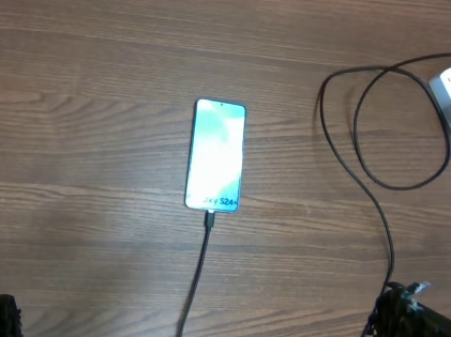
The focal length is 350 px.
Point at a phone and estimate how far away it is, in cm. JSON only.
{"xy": [216, 151], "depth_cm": 49.2}
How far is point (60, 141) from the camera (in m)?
0.461
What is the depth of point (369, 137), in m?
0.552
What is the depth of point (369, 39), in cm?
57.1
